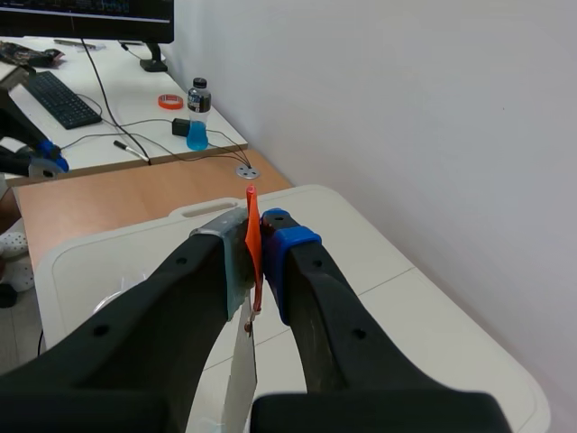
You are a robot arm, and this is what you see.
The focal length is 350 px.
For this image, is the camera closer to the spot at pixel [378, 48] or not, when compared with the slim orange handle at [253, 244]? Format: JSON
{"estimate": false}

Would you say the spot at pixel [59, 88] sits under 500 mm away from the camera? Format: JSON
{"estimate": false}

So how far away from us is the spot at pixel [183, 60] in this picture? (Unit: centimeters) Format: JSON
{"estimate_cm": 152.3}

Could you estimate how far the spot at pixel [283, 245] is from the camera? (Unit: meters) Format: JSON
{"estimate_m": 0.100}

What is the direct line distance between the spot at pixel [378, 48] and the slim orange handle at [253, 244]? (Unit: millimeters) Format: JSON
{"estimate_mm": 736}

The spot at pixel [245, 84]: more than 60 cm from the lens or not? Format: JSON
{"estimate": true}

